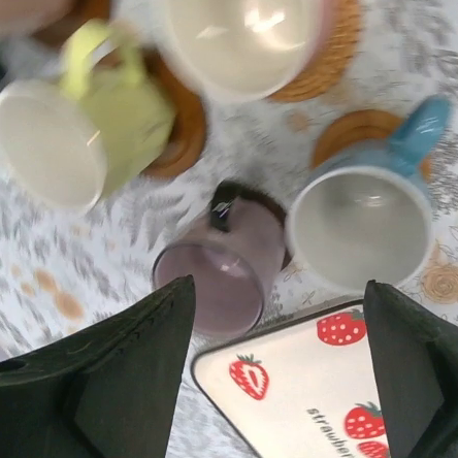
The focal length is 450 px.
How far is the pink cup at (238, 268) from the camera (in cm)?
32.6
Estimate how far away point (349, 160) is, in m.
0.252
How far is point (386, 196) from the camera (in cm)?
32.3
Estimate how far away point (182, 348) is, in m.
0.137
